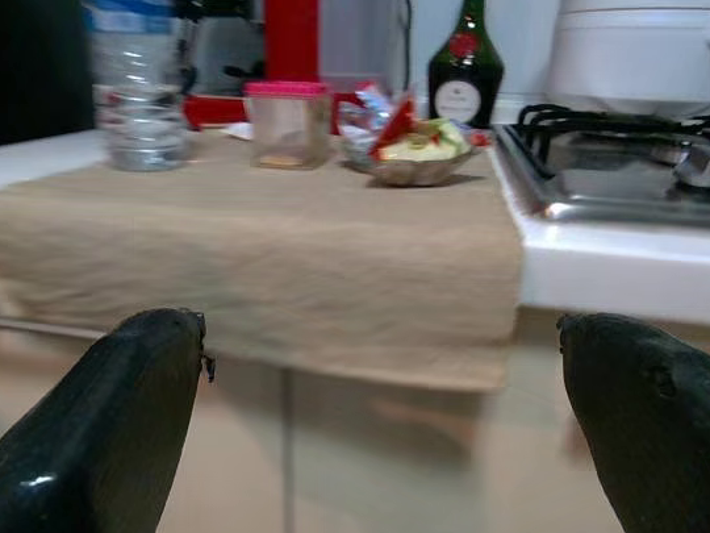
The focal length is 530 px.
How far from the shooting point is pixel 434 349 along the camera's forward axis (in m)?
0.297

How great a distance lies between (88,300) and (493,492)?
0.962 ft

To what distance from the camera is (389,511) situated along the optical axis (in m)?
0.385

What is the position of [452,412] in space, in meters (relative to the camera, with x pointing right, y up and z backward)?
(0.063, -0.093, -0.340)

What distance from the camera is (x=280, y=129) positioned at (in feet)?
1.361

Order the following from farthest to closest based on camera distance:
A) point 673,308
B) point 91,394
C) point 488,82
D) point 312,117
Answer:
point 488,82, point 312,117, point 673,308, point 91,394

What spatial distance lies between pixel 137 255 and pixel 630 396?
28.5 cm

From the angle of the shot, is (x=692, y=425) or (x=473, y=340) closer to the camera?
(x=692, y=425)

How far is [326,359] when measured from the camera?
31.0cm

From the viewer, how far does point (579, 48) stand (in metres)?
0.542

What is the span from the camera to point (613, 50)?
1.687 ft

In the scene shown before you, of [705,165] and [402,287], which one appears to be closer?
[402,287]

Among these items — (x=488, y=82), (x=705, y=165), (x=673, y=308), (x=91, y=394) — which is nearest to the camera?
(x=91, y=394)

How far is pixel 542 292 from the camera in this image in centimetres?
29.3

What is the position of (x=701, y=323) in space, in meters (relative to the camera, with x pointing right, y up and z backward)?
(0.184, -0.030, -0.285)

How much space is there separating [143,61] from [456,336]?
28.7cm

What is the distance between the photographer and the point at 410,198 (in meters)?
0.360

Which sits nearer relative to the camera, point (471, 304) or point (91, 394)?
point (91, 394)

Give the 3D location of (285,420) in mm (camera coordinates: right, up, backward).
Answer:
(-48, -107, -367)

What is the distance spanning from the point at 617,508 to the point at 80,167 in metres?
0.426

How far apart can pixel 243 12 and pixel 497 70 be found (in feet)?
1.010

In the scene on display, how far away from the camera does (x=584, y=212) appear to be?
32.1 centimetres

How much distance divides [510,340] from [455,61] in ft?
1.536
